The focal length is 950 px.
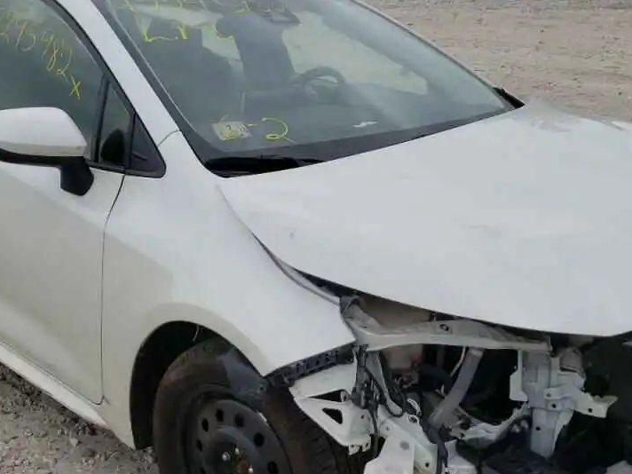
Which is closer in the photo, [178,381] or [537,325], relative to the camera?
[537,325]

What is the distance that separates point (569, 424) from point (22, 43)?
229 cm

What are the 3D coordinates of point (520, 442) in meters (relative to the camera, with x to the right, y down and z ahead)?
(0.52, 0.52, 2.40)

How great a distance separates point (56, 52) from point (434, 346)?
5.46 feet

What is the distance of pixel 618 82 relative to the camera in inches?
427

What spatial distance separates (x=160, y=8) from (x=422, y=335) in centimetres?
164

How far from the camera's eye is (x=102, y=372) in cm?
300

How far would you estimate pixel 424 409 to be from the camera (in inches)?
96.4

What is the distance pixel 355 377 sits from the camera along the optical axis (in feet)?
7.71

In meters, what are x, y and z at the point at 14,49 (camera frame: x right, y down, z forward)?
(-1.09, -0.68, 3.48)

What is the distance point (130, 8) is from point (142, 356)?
4.00ft

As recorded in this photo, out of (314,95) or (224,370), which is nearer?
(224,370)

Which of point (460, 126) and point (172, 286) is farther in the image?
point (460, 126)

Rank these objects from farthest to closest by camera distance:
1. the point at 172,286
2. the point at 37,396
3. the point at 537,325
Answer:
1. the point at 37,396
2. the point at 172,286
3. the point at 537,325

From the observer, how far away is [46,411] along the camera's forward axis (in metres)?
3.84

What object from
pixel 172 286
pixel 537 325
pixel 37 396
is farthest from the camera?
pixel 37 396

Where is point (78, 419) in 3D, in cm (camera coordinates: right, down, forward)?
(-95, 73, 376)

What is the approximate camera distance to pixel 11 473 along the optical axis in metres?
3.42

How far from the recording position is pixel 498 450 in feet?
7.77

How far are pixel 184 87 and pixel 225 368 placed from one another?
3.19 feet

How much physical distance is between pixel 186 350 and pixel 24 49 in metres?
1.37

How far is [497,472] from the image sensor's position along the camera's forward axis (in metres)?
2.29

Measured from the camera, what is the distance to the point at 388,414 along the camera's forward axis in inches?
93.0
